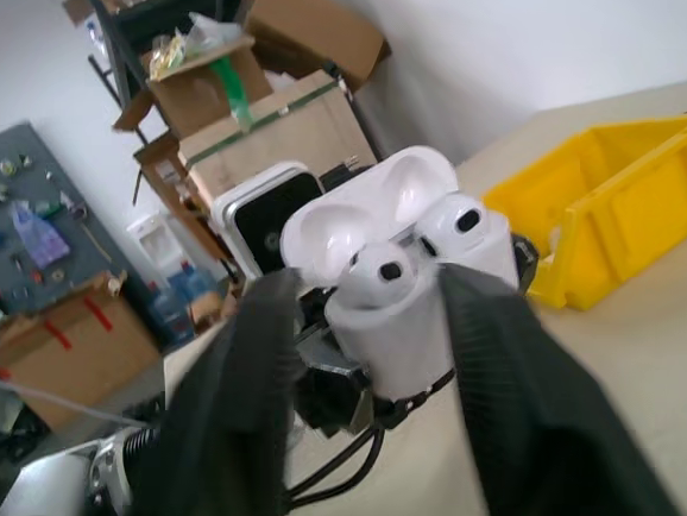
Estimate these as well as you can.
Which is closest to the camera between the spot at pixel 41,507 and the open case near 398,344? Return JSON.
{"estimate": "open case near 398,344"}
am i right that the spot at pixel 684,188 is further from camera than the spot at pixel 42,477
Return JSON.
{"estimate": true}
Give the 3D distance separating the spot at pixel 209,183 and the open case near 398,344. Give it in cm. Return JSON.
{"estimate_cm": 95.1}
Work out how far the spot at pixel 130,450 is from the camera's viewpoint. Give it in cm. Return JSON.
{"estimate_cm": 27.1}
